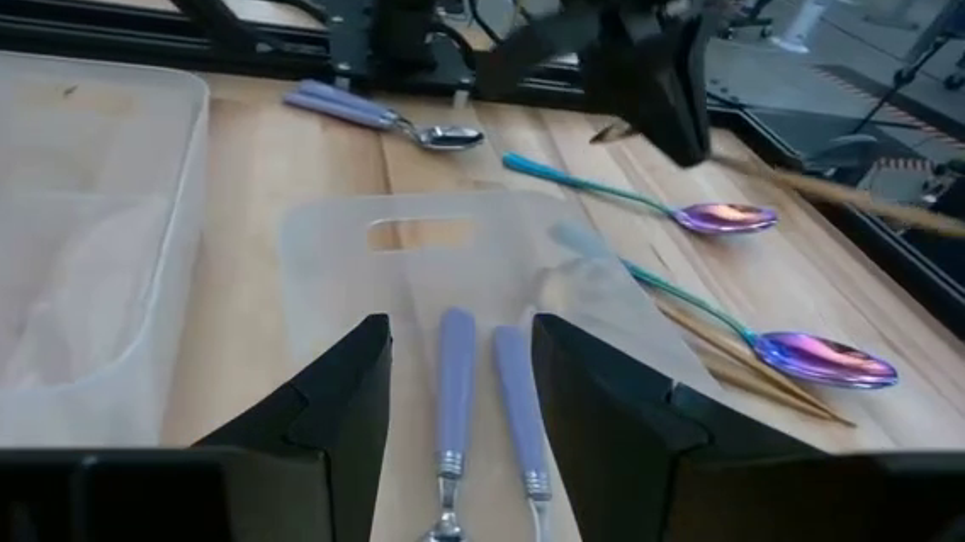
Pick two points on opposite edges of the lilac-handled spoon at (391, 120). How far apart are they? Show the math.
Physical span ≈ 15.7 cm
Opposite edges: (294, 91), (473, 145)
Span in the image = √((473 - 294)² + (145 - 91)²) = 187 px
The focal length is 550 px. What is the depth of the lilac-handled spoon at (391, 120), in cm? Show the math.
Depth = focal length · physical span / span in the image = 550 · 15.7 / 187 = 46.2 cm
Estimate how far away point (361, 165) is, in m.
0.414
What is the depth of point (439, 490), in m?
0.237
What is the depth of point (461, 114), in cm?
50.8
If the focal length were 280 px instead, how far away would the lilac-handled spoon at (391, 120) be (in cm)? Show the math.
Depth = focal length · physical span / span in the image = 280 · 15.7 / 187 = 23.5 cm
